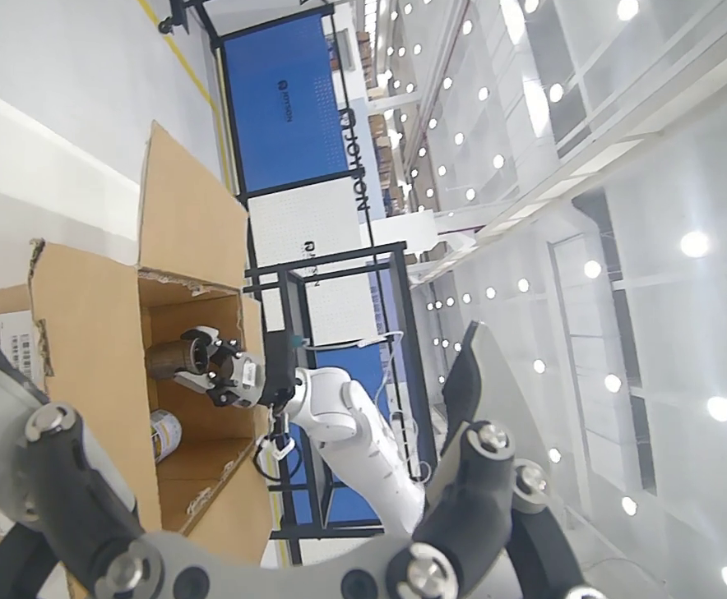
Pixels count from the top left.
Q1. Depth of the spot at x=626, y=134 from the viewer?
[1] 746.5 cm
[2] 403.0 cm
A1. [2] 403.0 cm

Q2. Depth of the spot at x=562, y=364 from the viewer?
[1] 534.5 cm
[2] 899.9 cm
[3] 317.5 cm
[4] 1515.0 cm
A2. [1] 534.5 cm

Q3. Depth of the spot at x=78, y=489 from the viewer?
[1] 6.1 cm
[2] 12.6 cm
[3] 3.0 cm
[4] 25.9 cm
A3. [1] 6.1 cm

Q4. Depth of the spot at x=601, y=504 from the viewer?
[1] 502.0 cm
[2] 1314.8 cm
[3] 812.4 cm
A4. [1] 502.0 cm

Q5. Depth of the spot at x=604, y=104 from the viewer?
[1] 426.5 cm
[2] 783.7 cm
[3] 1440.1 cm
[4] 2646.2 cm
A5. [1] 426.5 cm

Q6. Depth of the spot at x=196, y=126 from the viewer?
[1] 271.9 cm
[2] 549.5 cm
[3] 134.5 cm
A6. [1] 271.9 cm

